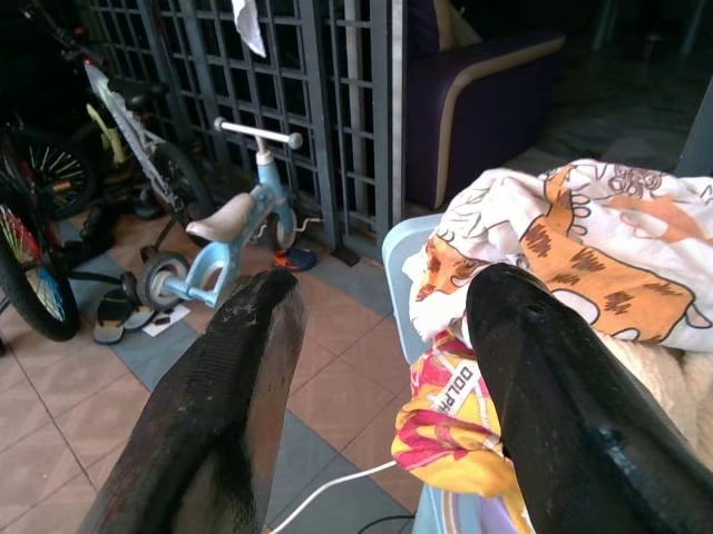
What depth would a depth sensor at the camera report for the spot at [460, 278]?
310 mm

i need the depth for the spot at [438, 451]
302 mm

Does the spot at [285, 47] fall at a range of less than 500 mm from the camera? True or false?
False

Does the spot at [50, 324] or the spot at [227, 72] sit farther from the camera?
The spot at [227, 72]

In this picture, how far from the camera is the spot at [40, 325]?
1098 mm

How far is the spot at [577, 218] from where the picture was taken?
264 mm

Please determine how far apart the spot at [227, 72] and the spot at [50, 324] are.
890 mm

